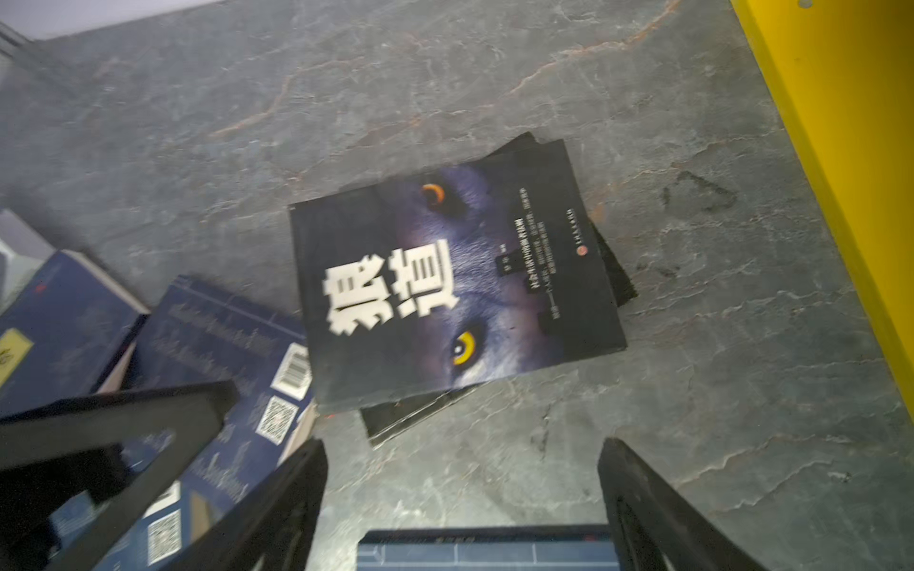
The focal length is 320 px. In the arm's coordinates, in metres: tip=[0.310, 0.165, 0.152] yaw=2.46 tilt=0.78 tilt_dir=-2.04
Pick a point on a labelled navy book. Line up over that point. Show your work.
Labelled navy book: pixel (455, 290)
Where the gripper would land: (499, 411)
Offset right in the picture ≈ -0.025 m
Offset up in the picture ≈ 0.077 m
Picture right, in the arm's axes = (cos(yaw), sin(yaw)) = (cos(2.46), sin(2.46)) = (-0.777, 0.630)
Picture up, in the arm's axes = (-sin(yaw), cos(yaw)) = (-0.630, -0.777)
Move = offset right * picture right + offset up * picture up = -0.025 * (-0.777, 0.630) + 0.077 * (-0.630, -0.777) = (-0.029, -0.076) m
Goal = tip + move = (0.310, 0.165) + (-0.029, -0.076) = (0.281, 0.089) m
Length of the move = sqrt((-0.029)^2 + (-0.076)^2) = 0.081 m
Already lined up (within 0.02 m)? 0.081 >= 0.02, so no
